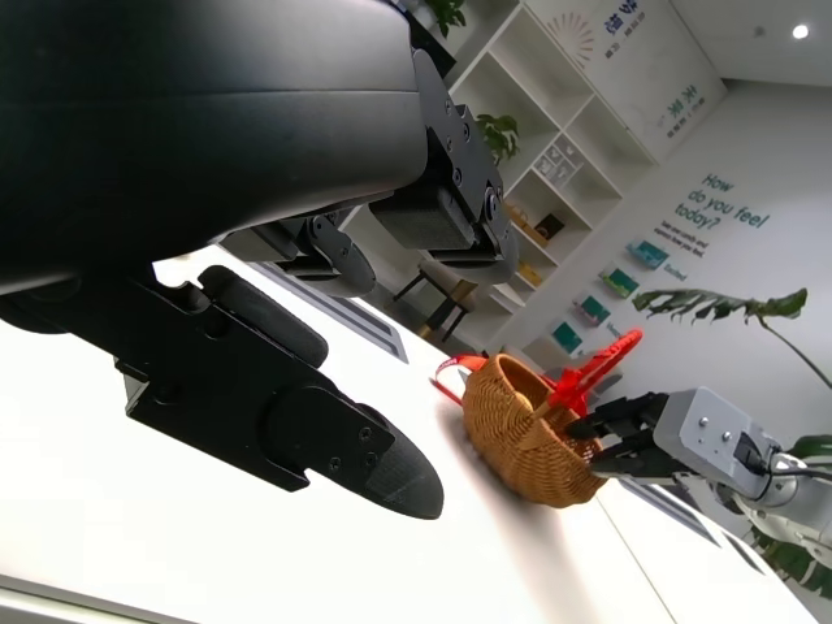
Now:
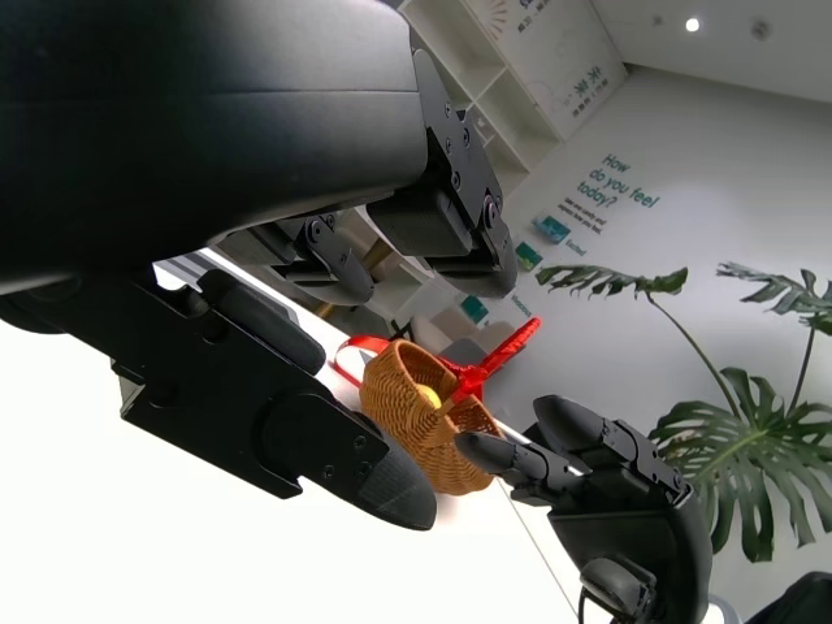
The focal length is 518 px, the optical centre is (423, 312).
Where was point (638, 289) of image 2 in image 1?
[749, 313]
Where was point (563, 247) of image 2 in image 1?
[661, 272]
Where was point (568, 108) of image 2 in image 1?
[662, 130]
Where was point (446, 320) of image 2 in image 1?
[538, 350]
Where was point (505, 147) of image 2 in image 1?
[595, 173]
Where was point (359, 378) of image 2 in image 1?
[459, 393]
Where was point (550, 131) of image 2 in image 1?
[643, 155]
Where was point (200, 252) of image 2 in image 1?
hidden
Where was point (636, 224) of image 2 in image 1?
[743, 245]
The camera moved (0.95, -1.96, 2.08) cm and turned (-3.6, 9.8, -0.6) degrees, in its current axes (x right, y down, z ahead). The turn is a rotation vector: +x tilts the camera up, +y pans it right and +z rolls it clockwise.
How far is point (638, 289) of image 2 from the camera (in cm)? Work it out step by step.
Match in image 1: (749, 313)
Lens distortion: small
Corrected for the turn = (749, 313) rotated by (3.6, -9.8, 0.6) degrees = (637, 284)
Disparity in y = 284 - 289 = -5 px, too small to triangulate
Depth: about 201.1 cm
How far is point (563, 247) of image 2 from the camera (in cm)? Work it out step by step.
Match in image 1: (661, 272)
Lens distortion: small
Corrected for the turn = (661, 272) rotated by (3.6, -9.8, 0.6) degrees = (562, 244)
Disparity in y = 244 - 247 = -3 px, too small to triangulate
Depth: about 346.8 cm
